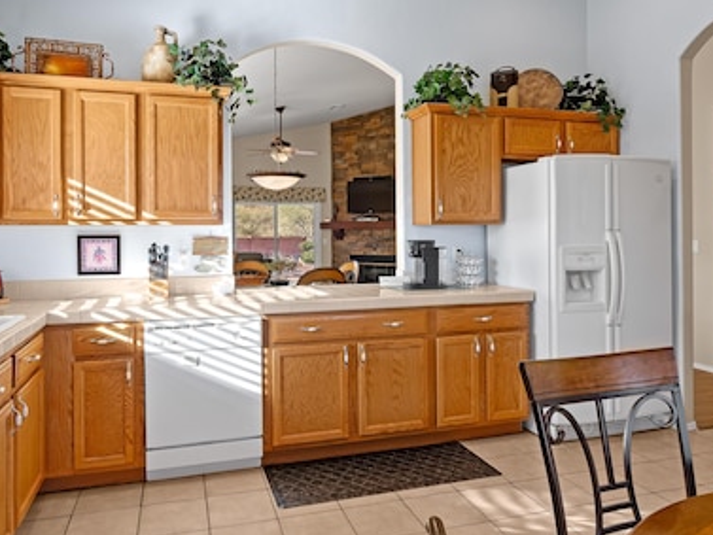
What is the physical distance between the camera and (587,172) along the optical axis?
12.1 feet

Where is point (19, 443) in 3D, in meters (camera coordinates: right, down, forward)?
(-1.38, 0.72, 2.46)

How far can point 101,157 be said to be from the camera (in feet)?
10.7

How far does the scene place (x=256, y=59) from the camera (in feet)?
19.0

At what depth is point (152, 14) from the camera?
11.9ft

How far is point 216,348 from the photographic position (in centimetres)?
316

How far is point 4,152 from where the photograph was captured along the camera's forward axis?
3.09 m

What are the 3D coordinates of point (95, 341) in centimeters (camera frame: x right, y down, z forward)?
(-130, 36, 297)

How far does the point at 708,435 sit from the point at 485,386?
4.80 ft

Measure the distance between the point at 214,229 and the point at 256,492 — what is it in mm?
1570

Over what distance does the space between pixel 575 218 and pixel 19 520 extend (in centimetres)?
326

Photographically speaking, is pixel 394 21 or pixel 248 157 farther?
pixel 248 157

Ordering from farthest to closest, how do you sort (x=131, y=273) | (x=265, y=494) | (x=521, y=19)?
(x=521, y=19)
(x=131, y=273)
(x=265, y=494)

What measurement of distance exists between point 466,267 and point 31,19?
10.3 feet

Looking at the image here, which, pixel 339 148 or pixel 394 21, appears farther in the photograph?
pixel 339 148

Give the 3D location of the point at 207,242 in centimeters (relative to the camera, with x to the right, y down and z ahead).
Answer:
(-93, -16, 370)

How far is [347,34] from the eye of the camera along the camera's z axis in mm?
4021

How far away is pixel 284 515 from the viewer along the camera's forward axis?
9.29ft

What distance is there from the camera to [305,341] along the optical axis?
11.0ft

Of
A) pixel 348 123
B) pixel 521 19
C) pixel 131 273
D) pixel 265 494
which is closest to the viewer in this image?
pixel 265 494

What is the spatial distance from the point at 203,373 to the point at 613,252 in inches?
99.8

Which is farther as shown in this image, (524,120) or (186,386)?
(524,120)

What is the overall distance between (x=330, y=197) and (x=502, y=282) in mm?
6493
